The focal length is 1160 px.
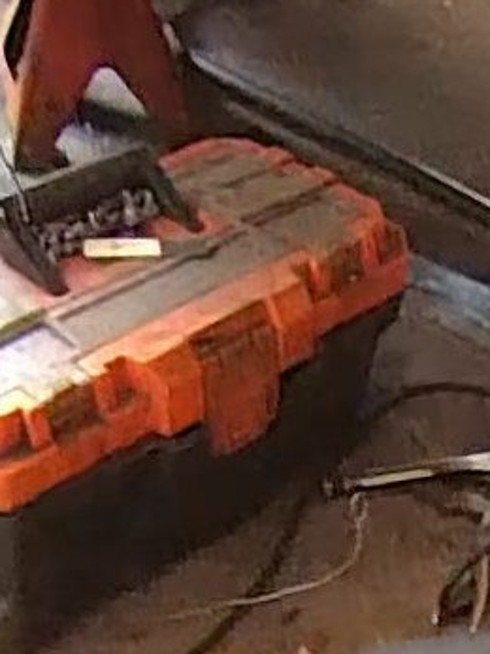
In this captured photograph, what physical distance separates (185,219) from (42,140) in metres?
0.557

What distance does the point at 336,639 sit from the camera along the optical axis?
0.764 metres

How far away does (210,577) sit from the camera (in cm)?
78.8

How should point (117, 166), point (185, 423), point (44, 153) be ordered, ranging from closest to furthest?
point (185, 423) < point (117, 166) < point (44, 153)

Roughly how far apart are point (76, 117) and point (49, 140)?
4.9 cm

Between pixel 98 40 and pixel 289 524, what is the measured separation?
27.21 inches

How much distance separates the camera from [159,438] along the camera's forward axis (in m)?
0.673

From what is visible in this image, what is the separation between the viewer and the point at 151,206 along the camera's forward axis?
0.792m

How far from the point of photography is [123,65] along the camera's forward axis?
1353 mm

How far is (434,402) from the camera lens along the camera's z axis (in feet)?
3.045

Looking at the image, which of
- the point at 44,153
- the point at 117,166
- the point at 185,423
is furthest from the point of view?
the point at 44,153

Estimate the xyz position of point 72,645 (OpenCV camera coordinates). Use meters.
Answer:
(-0.112, 0.206, 0.731)

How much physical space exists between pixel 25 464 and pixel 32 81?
0.736 meters

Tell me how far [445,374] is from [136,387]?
44.7 cm

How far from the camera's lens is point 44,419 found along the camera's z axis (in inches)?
24.46

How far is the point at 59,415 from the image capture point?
634 mm

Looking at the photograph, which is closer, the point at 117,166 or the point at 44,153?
the point at 117,166

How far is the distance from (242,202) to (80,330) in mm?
179

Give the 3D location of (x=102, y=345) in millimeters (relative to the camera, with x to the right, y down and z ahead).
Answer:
(-81, 11, 664)

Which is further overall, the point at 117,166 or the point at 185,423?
the point at 117,166

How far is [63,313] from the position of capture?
694 mm

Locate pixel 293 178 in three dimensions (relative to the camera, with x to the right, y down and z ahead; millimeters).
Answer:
(33, -102, 841)
